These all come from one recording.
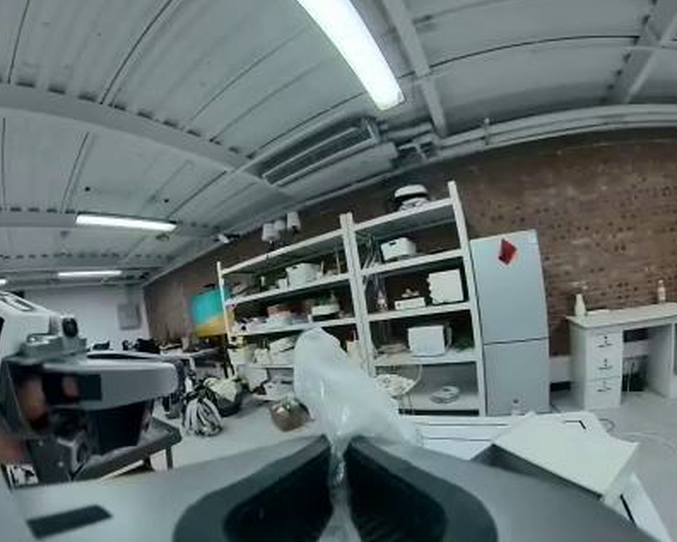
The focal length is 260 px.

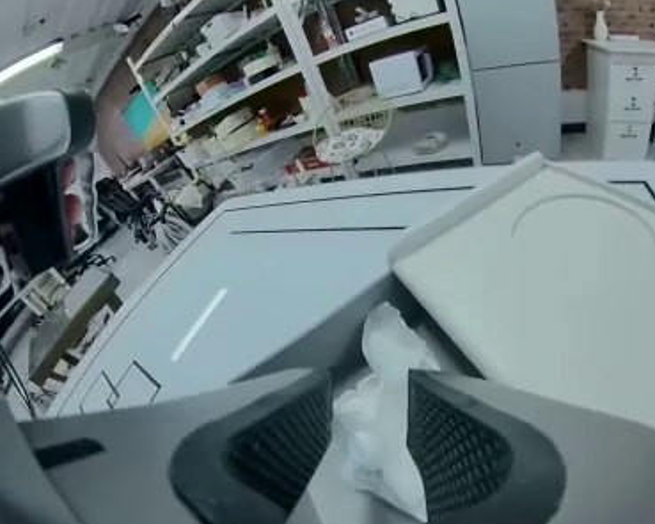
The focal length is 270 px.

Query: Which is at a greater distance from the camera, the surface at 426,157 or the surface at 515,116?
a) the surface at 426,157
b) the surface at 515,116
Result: a
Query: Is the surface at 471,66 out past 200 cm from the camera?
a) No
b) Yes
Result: a
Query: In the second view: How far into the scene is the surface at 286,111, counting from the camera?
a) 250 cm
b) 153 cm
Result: a
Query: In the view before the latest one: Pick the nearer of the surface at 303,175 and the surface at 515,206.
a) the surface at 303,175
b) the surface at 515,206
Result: b
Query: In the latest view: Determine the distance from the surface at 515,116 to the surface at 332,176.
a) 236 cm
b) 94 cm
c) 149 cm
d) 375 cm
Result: c
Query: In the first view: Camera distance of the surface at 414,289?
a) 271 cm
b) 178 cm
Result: a
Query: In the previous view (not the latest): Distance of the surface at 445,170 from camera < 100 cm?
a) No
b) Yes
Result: a
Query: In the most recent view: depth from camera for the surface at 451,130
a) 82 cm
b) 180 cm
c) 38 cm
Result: b
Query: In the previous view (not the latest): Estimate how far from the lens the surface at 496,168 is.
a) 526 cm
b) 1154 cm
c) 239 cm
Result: c
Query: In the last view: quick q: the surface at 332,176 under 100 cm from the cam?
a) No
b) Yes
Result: a
